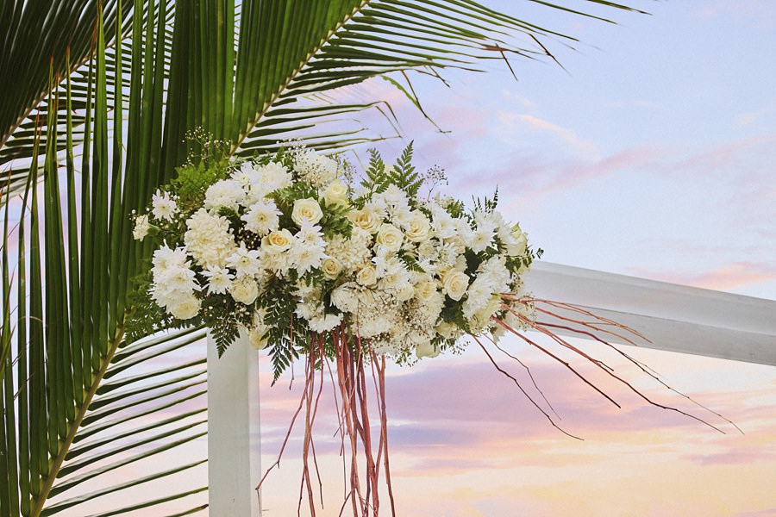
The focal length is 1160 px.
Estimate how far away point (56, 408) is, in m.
2.467
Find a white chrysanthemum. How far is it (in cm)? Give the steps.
Location: (209, 239)
Opposite edges: (195, 212), (222, 266)
Size in the image = √((222 - 195)² + (266 - 212)²) = 60 px
True size ≈ 11.4 cm
Distance = focal length · true size / size in the image = 1160 · 11.4 / 60 = 220.4 cm
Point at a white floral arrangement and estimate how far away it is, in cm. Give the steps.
Location: (331, 254)
Opposite edges: (134, 233), (521, 271)
Size in the image = √((521 - 134)² + (271 - 233)²) = 389 px
True size ≈ 75.3 cm
Distance = focal length · true size / size in the image = 1160 · 75.3 / 389 = 224.5 cm
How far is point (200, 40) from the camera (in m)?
2.580
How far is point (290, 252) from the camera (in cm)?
214.2
